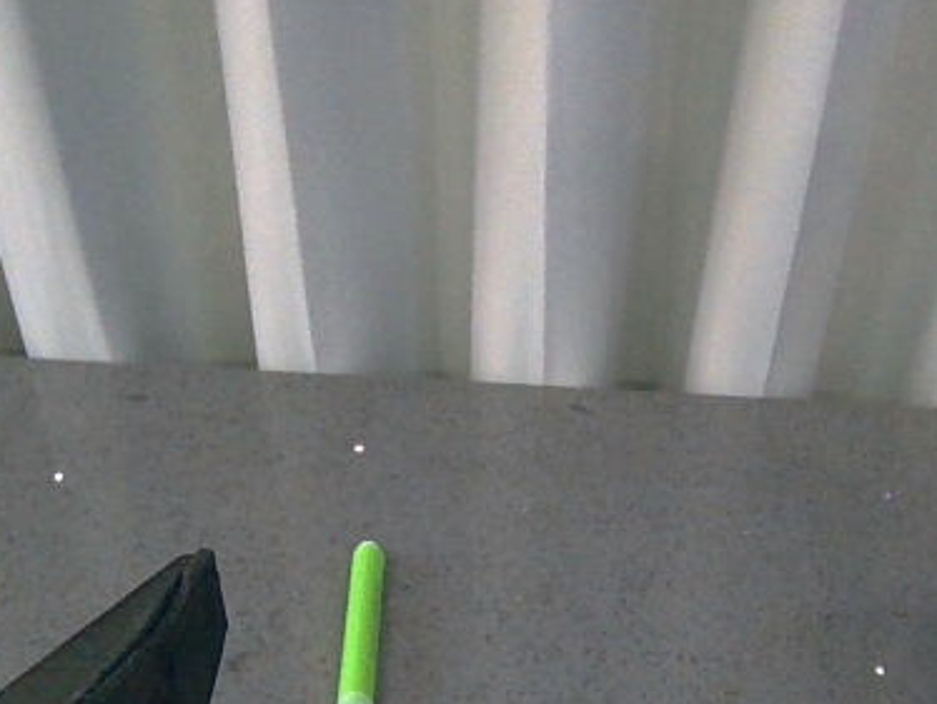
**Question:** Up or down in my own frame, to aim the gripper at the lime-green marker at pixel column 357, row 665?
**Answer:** The gripper should go down.

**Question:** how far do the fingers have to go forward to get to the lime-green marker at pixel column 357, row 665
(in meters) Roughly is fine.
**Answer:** Roughly 0.24 m.

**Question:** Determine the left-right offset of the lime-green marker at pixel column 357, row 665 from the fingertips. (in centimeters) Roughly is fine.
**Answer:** 8 cm to the left, roughly.

